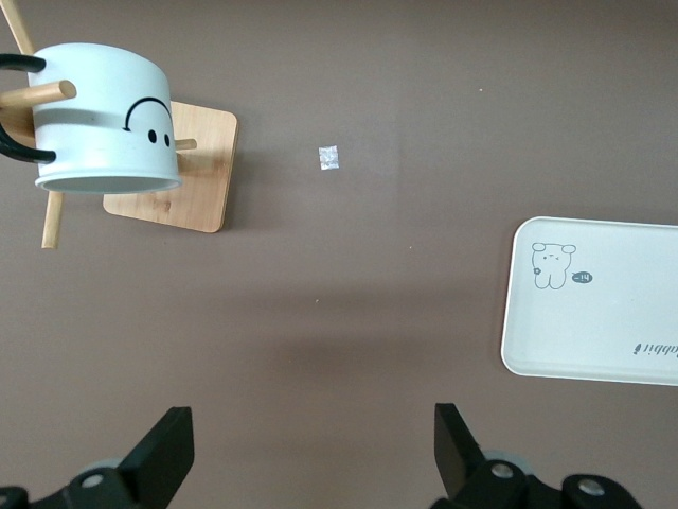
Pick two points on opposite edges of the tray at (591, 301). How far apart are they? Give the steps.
True size ≈ 22.0 cm
Opposite edges: (588, 378), (599, 220)
Size in the image = sqrt((599 - 588)^2 + (378 - 220)^2) = 158 px
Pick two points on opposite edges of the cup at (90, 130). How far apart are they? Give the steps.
True size ≈ 11.1 cm
Opposite edges: (90, 44), (90, 193)
Size in the image = 193 - 44 = 149 px
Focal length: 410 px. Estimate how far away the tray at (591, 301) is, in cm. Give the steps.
Depth = focal length * true size / size in the image = 410 * 22.0 / 158 = 57.1 cm
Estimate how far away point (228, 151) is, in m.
0.540
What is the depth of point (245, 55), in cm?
53.6
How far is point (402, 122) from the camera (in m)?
0.543
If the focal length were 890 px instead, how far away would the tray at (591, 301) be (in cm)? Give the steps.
Depth = focal length * true size / size in the image = 890 * 22.0 / 158 = 123.9 cm
